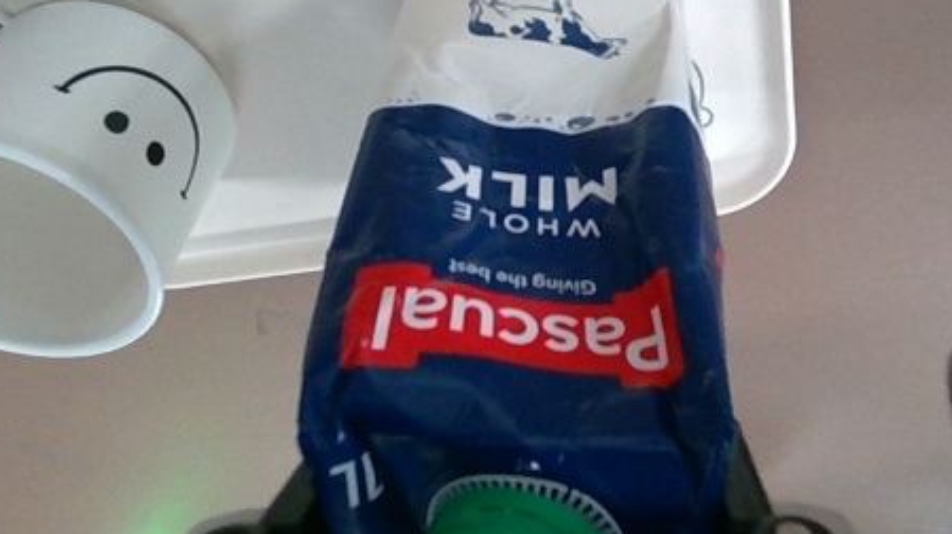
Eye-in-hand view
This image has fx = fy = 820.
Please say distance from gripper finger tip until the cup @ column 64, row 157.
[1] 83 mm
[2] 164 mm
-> [2]
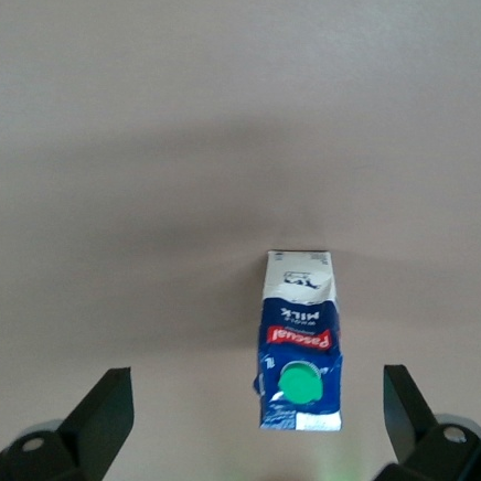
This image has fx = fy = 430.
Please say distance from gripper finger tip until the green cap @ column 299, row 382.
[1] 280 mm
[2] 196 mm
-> [2]
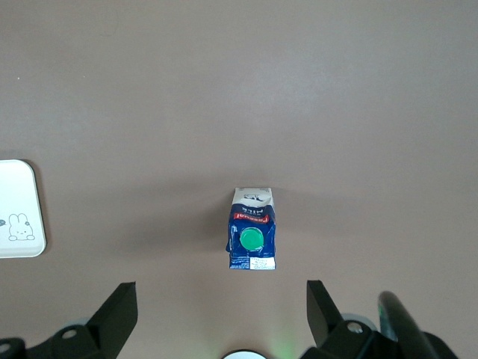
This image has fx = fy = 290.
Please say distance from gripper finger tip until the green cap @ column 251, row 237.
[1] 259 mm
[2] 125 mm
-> [1]
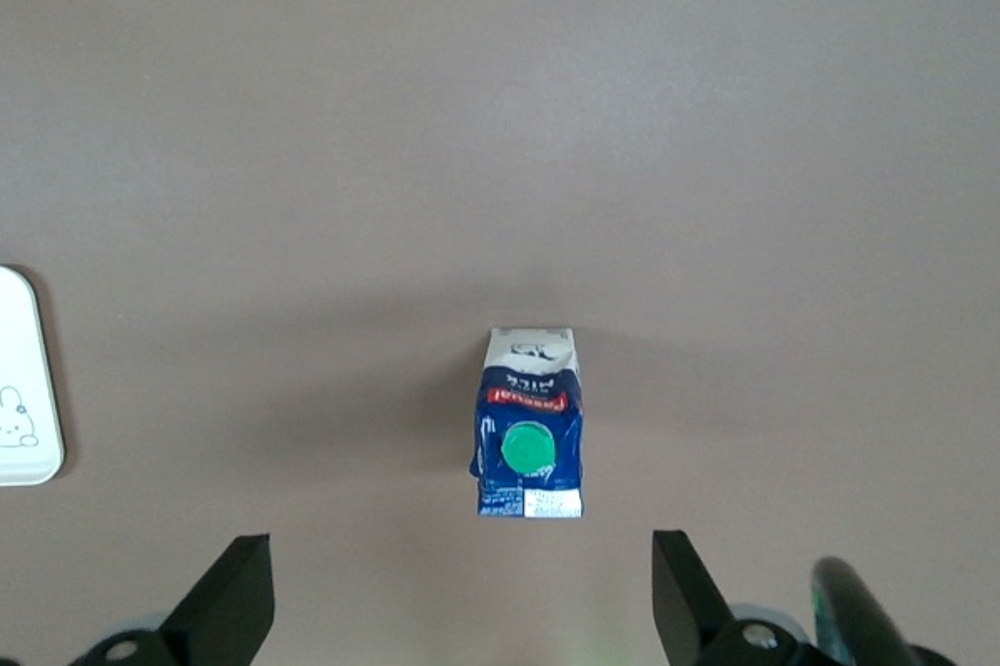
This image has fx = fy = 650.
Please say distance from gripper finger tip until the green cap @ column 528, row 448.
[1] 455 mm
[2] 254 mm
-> [2]
